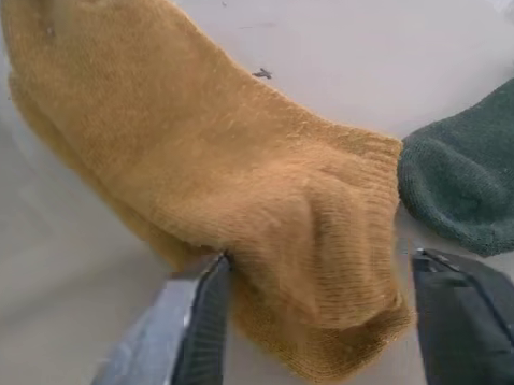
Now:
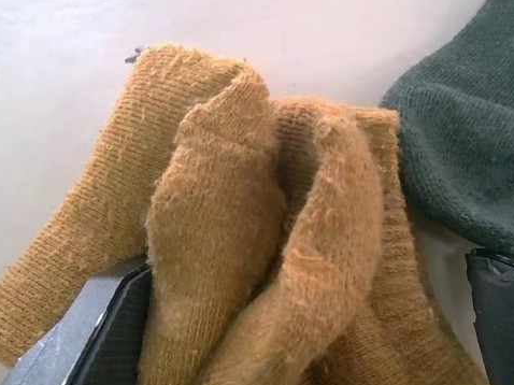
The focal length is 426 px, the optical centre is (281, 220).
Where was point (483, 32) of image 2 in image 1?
[475, 117]
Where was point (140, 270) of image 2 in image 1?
on the gripper
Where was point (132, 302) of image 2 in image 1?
on the gripper
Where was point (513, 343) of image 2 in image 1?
on the gripper
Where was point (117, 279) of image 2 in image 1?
on the gripper
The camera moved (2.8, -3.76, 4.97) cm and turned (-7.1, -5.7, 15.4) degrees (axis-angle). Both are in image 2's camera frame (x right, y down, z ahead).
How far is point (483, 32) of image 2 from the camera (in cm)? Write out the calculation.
In image 1: (475, 117)
Lens distortion: small
With the camera's turn undone = (475, 117) rotated by (7.1, 5.7, -15.4) degrees = (493, -7)
Disparity in y = -7 - 32 = -39 px
Pixels from centre = -7 - 220 = -227 px
Depth = (focal length × move down - pixels from centre × move ahead) / disparity = (426 × (-3.76) - (-227) × 4.97) / (-39) = (-1601.76 - (-1128.19)) / (-39) = -473.57 / (-39) = 12.1 cm
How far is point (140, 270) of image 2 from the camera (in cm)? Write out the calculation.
In image 1: it moves with the camera, so can't triangulate
Depth ≈ 8.1 cm
